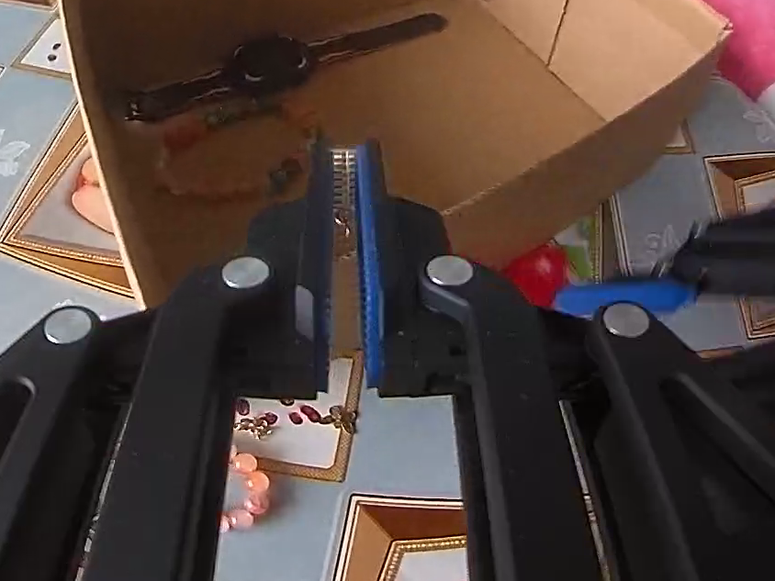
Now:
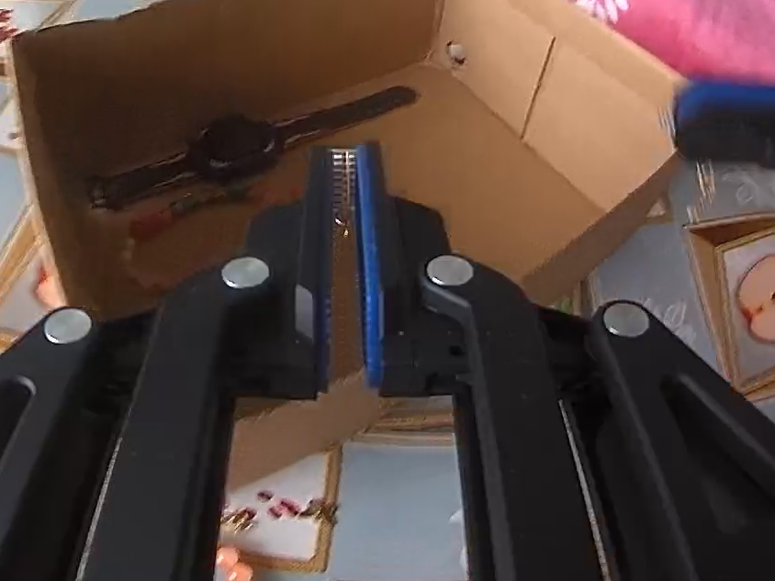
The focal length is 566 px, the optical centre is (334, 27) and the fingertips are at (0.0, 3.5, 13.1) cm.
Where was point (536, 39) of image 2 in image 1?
out of view
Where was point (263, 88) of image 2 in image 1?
[296, 10]
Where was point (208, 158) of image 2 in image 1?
[243, 73]
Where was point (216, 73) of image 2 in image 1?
out of view
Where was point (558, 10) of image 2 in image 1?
out of view
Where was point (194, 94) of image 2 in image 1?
[229, 13]
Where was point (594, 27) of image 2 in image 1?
out of view
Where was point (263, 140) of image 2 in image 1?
[297, 58]
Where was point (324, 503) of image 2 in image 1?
[344, 411]
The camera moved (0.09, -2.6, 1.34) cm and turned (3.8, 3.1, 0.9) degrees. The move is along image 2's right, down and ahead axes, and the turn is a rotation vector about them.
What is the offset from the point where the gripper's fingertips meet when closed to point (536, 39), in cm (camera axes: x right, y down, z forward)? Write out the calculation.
Same point in image 1: out of view, so can't triangulate
Depth ≈ 33.7 cm
Right of the camera ≈ 12.6 cm
Down from the camera ≈ 0.7 cm
From the fingertips = (right, down, depth) - fingertips = (12.6, 0.7, 33.7) - (0.0, 3.5, 13.1) = (12.6, -2.8, 20.6) cm
Would closing now pinch that exact spot? no
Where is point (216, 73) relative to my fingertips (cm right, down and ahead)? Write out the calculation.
Same point in image 1: out of view, so can't triangulate
Depth ≈ 33.6 cm
Right of the camera ≈ -7.2 cm
Down from the camera ≈ 2.8 cm
From the fingertips = (right, down, depth) - fingertips = (-7.2, 2.8, 33.6) - (0.0, 3.5, 13.1) = (-7.2, -0.7, 20.5) cm
Would closing now pinch that exact spot? no
